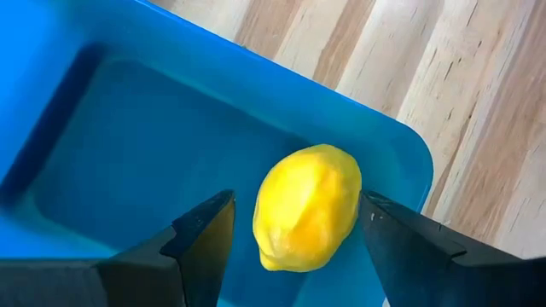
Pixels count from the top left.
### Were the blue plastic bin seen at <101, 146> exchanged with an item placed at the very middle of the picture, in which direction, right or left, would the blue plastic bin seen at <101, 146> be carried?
right

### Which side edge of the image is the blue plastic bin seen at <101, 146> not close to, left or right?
right

